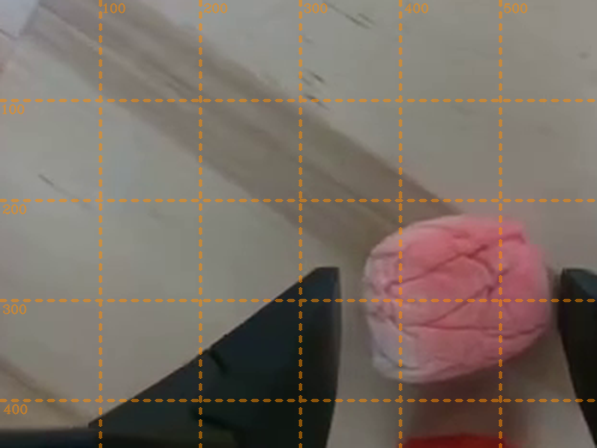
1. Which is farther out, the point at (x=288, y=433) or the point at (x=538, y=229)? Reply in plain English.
Seen from the camera, of the point at (x=288, y=433) and the point at (x=538, y=229) the further one is the point at (x=538, y=229).
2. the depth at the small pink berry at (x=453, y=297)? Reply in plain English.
The small pink berry at (x=453, y=297) lies at roughly 100mm from the camera.
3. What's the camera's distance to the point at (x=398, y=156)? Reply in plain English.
The scene depth at the point at (x=398, y=156) is 111mm.
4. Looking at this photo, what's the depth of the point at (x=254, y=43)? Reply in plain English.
The distance from the camera to the point at (x=254, y=43) is 116mm.
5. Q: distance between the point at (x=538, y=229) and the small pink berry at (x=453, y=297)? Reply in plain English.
As the crow flies, the point at (x=538, y=229) to the small pink berry at (x=453, y=297) is 21mm.
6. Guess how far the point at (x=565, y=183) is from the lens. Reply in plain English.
In camera coordinates, the point at (x=565, y=183) has a depth of 103mm.
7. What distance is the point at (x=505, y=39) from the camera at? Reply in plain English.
The point at (x=505, y=39) is at a depth of 103mm.
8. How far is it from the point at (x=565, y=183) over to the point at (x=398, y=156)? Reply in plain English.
The straight-line distance between the point at (x=565, y=183) and the point at (x=398, y=156) is 30mm.
